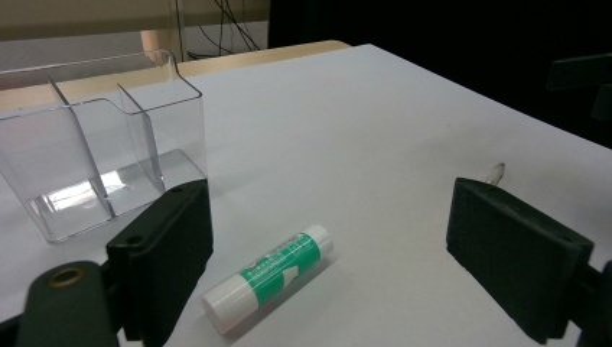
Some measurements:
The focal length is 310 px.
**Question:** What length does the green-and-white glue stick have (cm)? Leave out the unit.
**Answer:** 9.5

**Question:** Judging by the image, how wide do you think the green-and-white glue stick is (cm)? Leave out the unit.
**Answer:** 2.6

